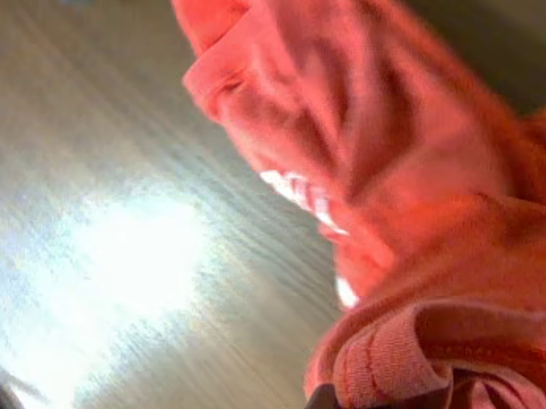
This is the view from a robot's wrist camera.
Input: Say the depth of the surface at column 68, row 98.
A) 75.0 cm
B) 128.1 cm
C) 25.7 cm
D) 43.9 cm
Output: D)
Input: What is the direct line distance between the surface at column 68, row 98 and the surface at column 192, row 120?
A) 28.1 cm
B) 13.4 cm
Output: B)
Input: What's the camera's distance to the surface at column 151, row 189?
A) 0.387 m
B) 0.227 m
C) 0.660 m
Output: A)
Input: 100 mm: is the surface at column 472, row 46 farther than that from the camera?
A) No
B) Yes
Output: B)
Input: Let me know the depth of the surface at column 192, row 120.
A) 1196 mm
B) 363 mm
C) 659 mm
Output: B)
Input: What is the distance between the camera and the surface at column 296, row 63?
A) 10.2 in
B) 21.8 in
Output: A)
